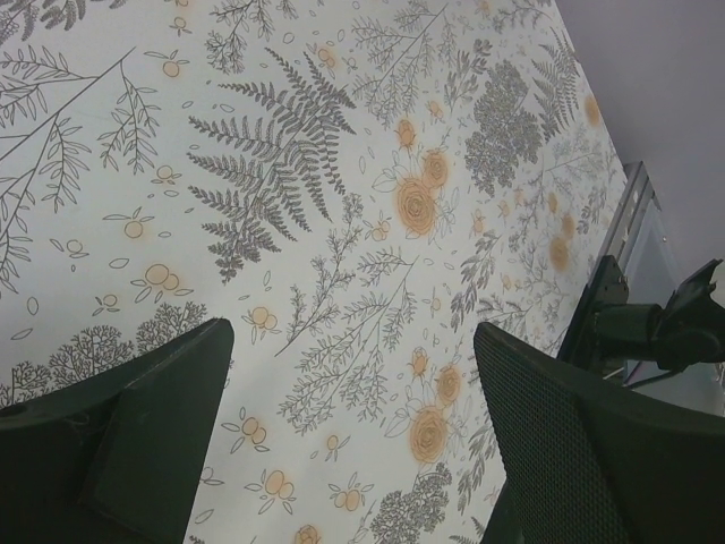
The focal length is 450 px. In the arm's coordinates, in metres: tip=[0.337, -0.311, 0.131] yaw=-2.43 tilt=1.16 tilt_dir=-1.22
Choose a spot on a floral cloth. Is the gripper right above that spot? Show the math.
Floral cloth: at (351, 178)
Spot straight below the gripper: (217, 334)
Gap right in the picture ≈ 0.086 m
Gap up in the picture ≈ 0.106 m
Picture right, in the arm's axes = (cos(yaw), sin(yaw)) = (cos(-2.43), sin(-2.43)) = (-0.757, -0.653)
Picture up, in the arm's axes = (-sin(yaw), cos(yaw)) = (0.653, -0.757)
Move = gap right × picture right + gap up × picture up = 0.086 × (-0.757, -0.653) + 0.106 × (0.653, -0.757) = (0.004, -0.136) m
New position = tip + move = (0.337, -0.311) + (0.004, -0.136) = (0.341, -0.447) m
Distance to move = √(0.004² + (-0.136)²) = 0.136 m
Lined up (within 0.02 m)? 0.136 ≥ 0.02, so no
